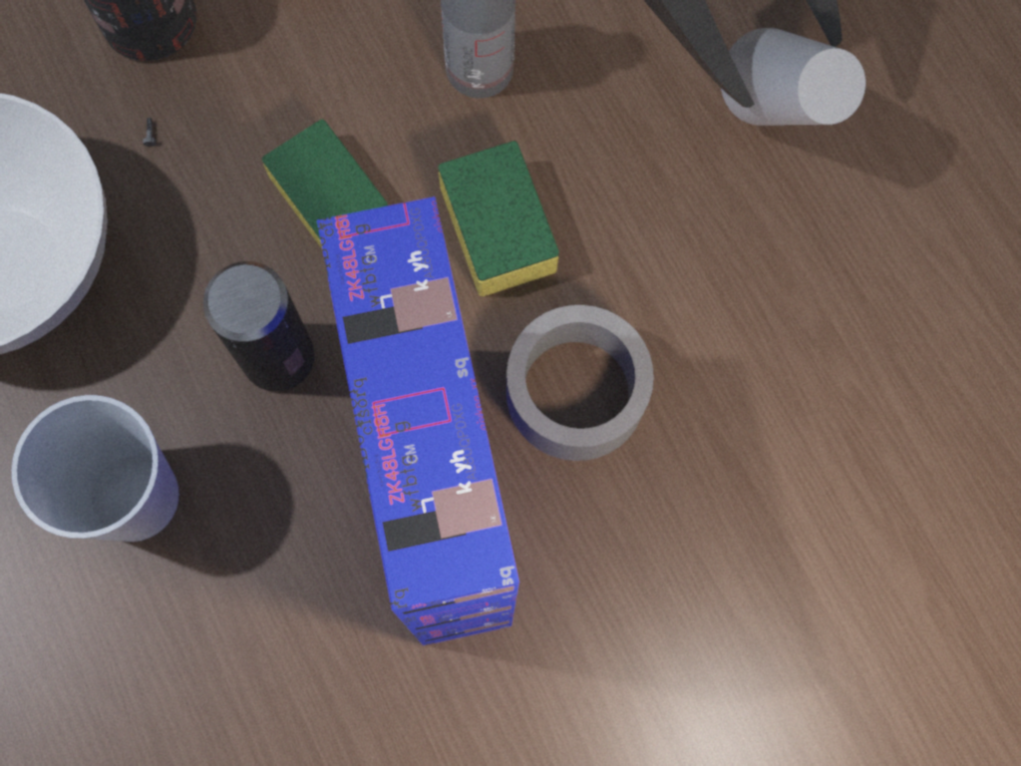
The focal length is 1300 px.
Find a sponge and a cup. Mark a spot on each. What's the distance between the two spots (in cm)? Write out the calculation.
Sponge: at (499, 217), depth ≈ 92.7 cm
Cup: at (94, 472), depth ≈ 90.4 cm
Offset in the image plane ≈ 33.5 cm
Depth offset = 92.7 - 90.4 = 2.3 cm
Total distance = sqrt(offset in the image plane^2 + depth offset^2) = sqrt(33.5^2 + 2.3^2) = 33.6 cm
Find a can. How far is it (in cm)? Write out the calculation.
Pixel: (259, 325)
Edges: (224, 344), (295, 309)
Size in the image = sqrt((295 - 224)^2 + (344 - 309)^2) = 79 px
True size ≈ 5.0 cm
Depth = focal length * true size / size in the image = 1300 * 5.0 / 79 = 82.3 cm
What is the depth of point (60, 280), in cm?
94.6
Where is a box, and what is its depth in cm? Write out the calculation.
Pixel: (420, 422)
Edges: (358, 435), (481, 410)
Size in the image = sqrt((481 - 358)^2 + (435 - 410)^2) = 126 px
True size ≈ 6.2 cm
Depth = focal length * true size / size in the image = 1300 * 6.2 / 126 = 64.0 cm
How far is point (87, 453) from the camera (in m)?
0.88
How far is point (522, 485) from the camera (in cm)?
91.8
